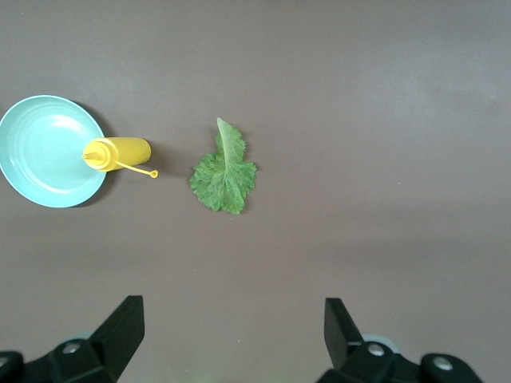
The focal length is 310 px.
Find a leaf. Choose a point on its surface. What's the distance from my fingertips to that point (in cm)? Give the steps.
Where the fingertips would meet: at (237, 305), depth ≈ 16.4 cm
Leaf: at (222, 179), depth ≈ 56.2 cm
Forward = object depth − fingertip depth = 56.2 − 16.4 = 39.8 cm
Right of the fingertips ≈ -5.3 cm
Down from the fingertips ≈ -8.3 cm
Distance = √(forward² + right² + down²) = √(39.8² + (-5.3)² + (-8.3)²) = 41.0 cm
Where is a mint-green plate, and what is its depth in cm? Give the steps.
Pixel: (46, 131)
Edges: (52, 96), (52, 207)
Apparent span = 207 − 96 = 111 px
Real span ≈ 19.8 cm
Distance = focal length × real span / apparent span = 310 × 19.8 / 111 = 55.3 cm
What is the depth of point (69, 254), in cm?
60.6
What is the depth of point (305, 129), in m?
0.56
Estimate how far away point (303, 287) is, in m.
0.61
